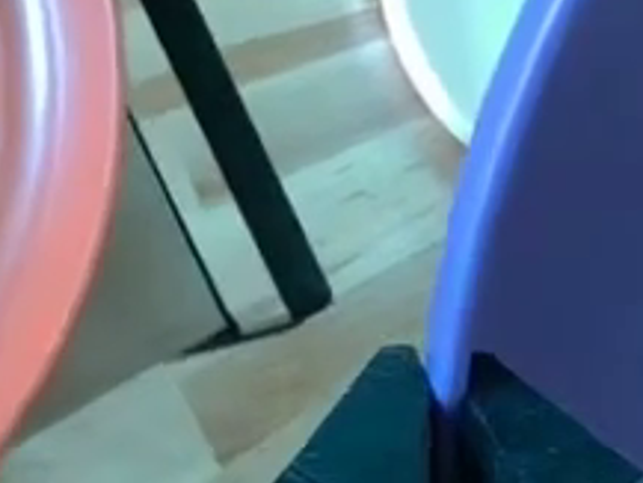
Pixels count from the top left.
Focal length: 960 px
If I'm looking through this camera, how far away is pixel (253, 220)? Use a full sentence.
Measured from the camera, pixel (253, 220) is 181 mm away.
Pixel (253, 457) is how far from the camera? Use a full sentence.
The camera's distance to pixel (253, 457) comes out to 377 mm.
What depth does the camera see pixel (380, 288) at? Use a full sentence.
The camera sees pixel (380, 288) at a depth of 440 mm.
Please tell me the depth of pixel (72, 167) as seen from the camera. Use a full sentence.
Along the camera's viewing axis, pixel (72, 167) is 153 mm out.
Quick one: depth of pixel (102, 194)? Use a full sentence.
The picture puts pixel (102, 194) at a depth of 150 mm.
